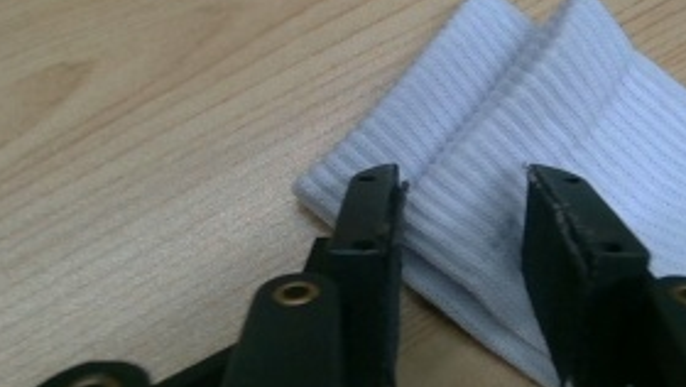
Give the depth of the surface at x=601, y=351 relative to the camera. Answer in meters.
0.068 m
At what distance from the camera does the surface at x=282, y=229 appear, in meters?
0.116 m
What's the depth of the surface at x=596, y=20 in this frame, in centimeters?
10.1 cm
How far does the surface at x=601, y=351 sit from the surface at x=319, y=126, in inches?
3.1 in
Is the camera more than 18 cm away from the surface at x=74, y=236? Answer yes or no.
no
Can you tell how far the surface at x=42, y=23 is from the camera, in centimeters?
13.4 cm
